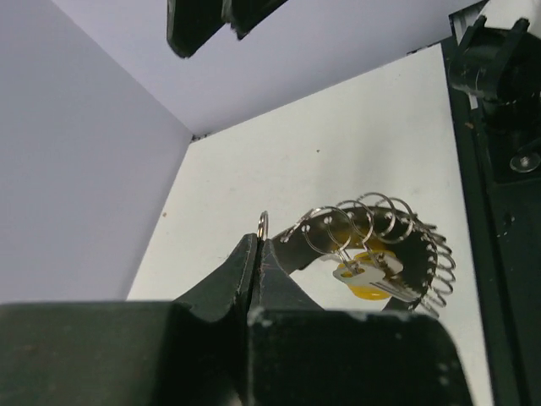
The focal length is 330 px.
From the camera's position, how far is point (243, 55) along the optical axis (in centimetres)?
79.4

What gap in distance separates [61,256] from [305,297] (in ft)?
2.448

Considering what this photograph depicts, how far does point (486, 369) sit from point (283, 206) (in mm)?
390

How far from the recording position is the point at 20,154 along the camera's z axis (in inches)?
25.75

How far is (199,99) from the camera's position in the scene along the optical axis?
937 millimetres

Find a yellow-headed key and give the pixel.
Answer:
(365, 288)

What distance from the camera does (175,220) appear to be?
0.827 meters

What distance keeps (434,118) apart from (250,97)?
0.504m

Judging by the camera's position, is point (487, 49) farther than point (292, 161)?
No

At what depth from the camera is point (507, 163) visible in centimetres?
42.5

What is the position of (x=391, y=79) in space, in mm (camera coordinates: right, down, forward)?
(241, -248, 646)

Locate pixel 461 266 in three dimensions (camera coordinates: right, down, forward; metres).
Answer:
(0.233, 0.072, 0.397)

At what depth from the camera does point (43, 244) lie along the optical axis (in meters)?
0.660

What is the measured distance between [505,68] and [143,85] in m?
0.861

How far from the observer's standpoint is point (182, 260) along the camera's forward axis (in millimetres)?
724

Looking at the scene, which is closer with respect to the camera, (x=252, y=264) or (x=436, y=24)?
(x=252, y=264)

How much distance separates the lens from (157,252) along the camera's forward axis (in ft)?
2.616

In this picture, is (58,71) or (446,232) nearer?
(446,232)
